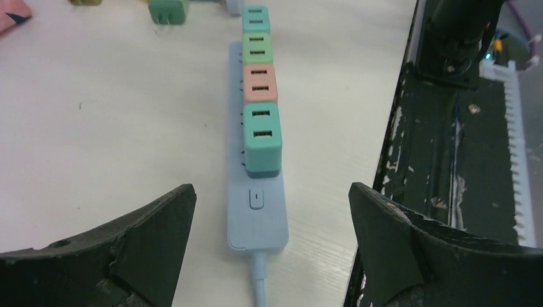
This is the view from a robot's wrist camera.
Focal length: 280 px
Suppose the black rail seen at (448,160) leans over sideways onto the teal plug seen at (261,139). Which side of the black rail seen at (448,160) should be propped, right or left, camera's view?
left
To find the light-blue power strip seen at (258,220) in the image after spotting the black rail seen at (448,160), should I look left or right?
left
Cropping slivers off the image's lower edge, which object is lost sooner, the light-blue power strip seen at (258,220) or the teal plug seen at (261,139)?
the light-blue power strip
